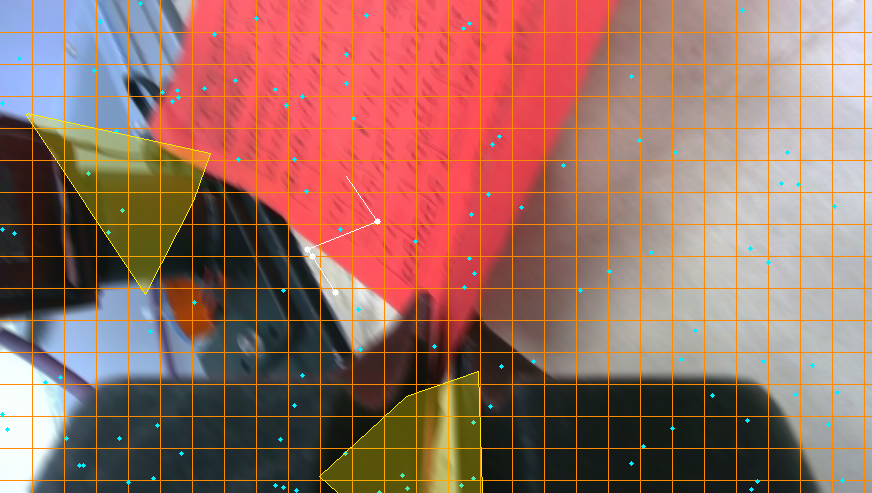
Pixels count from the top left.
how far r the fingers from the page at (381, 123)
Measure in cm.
8.0 cm

